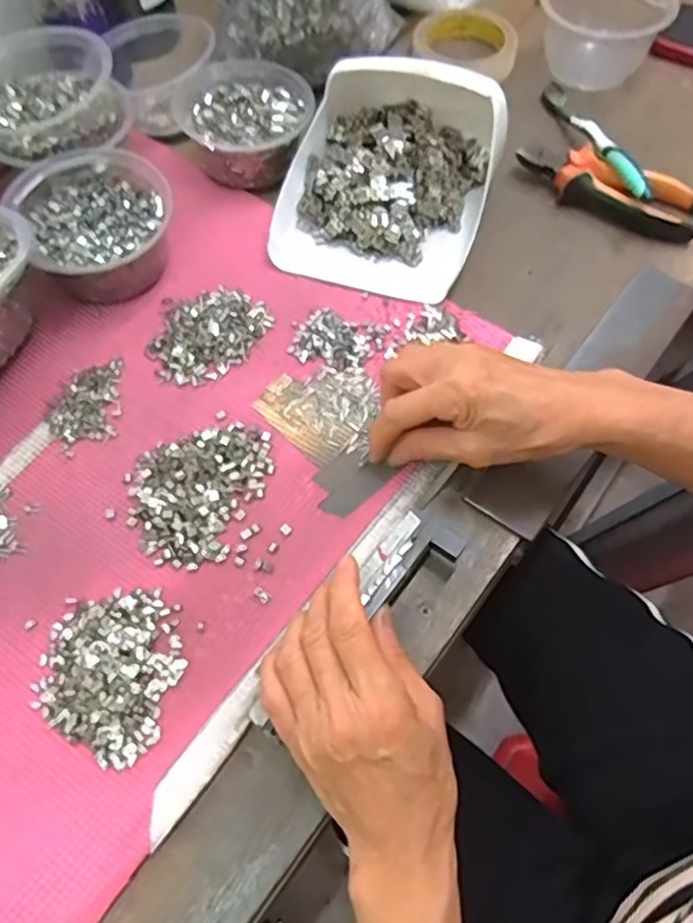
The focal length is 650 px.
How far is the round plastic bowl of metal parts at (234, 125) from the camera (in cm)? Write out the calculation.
Edges: (171, 108), (315, 108)
Real span ≈ 12.2 cm
Span in the image = 315 - 171 = 144 px
Distance from the camera = focal length · real span / span in the image = 650 · 12.2 / 144 = 55.1 cm
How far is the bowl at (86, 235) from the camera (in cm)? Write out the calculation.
Edges: (0, 203), (173, 202)
Real span ≈ 13.0 cm
Span in the image = √((173 - 0)² + (203 - 202)²) = 173 px
Distance from the camera = focal length · real span / span in the image = 650 · 13.0 / 173 = 48.8 cm
